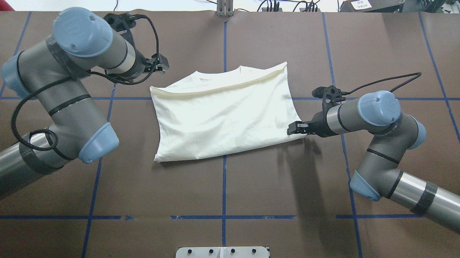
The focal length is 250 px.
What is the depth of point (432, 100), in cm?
90.0
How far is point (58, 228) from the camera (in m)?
0.736
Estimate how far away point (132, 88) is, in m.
0.904
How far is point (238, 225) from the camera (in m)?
0.749
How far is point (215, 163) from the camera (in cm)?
81.6
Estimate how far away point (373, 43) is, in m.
0.986
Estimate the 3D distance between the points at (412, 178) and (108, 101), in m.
0.928
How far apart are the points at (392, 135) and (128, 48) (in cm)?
60.7
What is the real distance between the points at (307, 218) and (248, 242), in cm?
19.1
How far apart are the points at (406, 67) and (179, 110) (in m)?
0.863
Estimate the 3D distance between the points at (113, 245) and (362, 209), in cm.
74.9
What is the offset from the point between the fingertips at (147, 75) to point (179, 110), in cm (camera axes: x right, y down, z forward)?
6.1, 9.0, 14.8
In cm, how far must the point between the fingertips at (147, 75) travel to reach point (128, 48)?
21.1
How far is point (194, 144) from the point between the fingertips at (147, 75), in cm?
25.5
